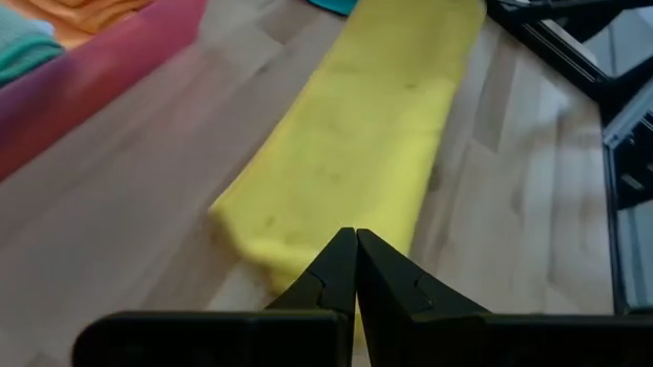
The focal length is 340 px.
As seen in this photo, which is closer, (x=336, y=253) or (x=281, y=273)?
(x=336, y=253)

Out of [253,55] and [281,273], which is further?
[253,55]

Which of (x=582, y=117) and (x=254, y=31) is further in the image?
(x=582, y=117)

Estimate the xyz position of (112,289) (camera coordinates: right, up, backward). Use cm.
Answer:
(-12.3, -6.1, -19.5)

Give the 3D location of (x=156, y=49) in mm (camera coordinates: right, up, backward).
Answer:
(-127, 101, -256)

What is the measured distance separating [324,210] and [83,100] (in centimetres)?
17.2

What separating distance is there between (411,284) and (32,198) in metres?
0.231

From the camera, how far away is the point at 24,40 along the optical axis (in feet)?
0.584

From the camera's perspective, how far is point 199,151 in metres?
0.255

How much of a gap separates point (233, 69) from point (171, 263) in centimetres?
17.6

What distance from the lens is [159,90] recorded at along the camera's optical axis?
0.865 ft

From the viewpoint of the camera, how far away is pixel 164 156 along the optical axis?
24.2 centimetres

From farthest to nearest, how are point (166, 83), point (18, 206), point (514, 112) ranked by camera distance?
point (514, 112) > point (166, 83) > point (18, 206)

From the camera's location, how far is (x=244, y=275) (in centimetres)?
22.7

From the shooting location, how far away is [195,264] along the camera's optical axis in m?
0.218

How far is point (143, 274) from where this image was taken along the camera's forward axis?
0.670 feet

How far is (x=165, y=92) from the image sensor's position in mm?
265

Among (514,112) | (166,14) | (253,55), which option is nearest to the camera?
(166,14)

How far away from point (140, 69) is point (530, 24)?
61.4cm

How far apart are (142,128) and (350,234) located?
0.210 metres

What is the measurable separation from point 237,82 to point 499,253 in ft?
0.968

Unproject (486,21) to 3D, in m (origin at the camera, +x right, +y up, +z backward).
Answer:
(0.268, 0.271, -0.563)

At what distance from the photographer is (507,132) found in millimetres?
434
